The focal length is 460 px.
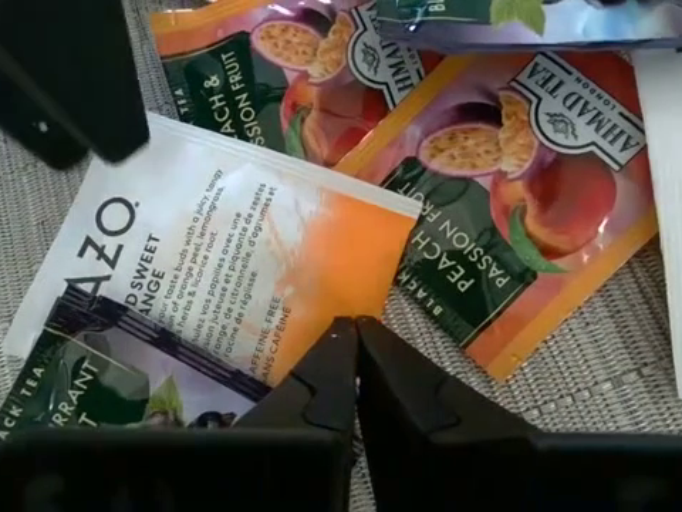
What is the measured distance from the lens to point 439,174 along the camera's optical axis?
0.11 meters

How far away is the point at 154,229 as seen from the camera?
11.0cm

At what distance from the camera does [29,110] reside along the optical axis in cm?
10.9

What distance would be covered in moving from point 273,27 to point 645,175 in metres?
0.10

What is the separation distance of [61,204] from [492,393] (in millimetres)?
114

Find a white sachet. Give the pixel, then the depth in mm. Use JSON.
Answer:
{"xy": [208, 243], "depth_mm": 108}

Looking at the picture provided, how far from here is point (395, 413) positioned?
70 mm

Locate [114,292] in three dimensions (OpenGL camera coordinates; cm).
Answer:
(-5.6, -0.9, -10.9)

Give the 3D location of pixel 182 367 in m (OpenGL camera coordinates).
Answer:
(-0.036, -0.025, -0.101)

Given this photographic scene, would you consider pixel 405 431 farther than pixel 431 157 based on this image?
No

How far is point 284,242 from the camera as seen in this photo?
4.20 inches

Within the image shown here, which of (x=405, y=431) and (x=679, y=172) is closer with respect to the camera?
(x=405, y=431)

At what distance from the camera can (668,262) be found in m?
0.10

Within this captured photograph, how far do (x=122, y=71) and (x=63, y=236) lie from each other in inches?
1.86

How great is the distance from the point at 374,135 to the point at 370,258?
3.0 cm

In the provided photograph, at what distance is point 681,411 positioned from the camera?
9.4cm

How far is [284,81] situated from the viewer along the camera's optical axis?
0.12m
